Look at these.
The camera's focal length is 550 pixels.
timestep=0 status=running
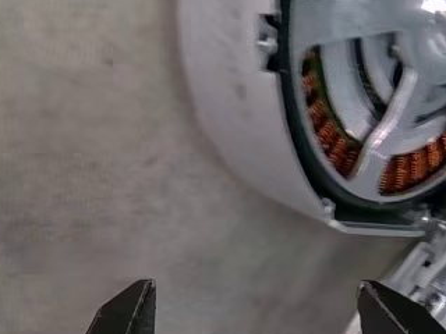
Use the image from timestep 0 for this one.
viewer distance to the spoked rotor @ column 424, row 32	11.8 centimetres
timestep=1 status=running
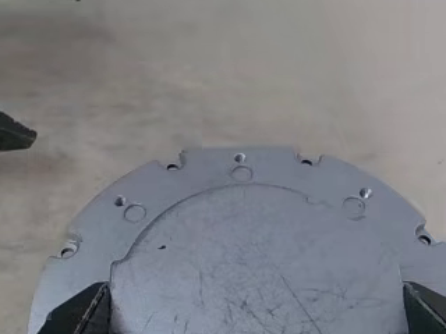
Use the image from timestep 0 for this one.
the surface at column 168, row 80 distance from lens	10.7 centimetres
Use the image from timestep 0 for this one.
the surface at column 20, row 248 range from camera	9.6 centimetres
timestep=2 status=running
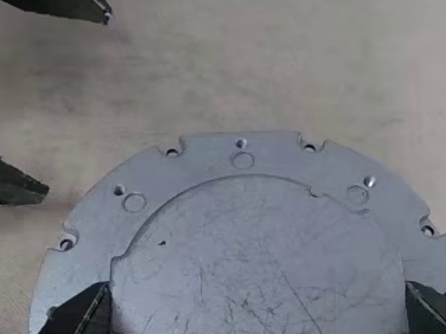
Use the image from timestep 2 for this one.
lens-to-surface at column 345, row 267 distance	10.4 centimetres
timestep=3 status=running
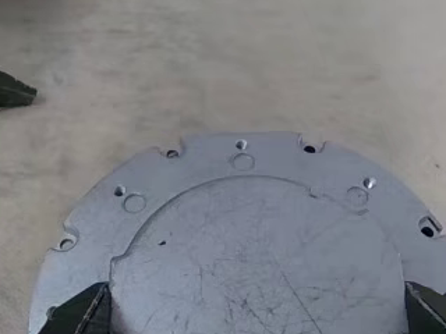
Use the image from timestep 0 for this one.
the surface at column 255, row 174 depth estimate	11.5 centimetres
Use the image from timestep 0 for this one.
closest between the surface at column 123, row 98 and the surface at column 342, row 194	the surface at column 123, row 98
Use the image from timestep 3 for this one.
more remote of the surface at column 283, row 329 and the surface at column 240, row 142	the surface at column 240, row 142
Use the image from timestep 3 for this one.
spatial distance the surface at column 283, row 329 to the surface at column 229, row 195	3.1 centimetres
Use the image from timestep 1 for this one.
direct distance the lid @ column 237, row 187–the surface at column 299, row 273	2.3 centimetres
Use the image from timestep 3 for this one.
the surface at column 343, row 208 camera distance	11.4 centimetres
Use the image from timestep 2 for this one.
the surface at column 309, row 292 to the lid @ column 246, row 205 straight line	2.2 centimetres
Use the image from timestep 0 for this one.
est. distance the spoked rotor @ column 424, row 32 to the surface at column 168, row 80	5.4 centimetres
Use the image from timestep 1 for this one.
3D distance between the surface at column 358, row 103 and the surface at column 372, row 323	11.5 centimetres
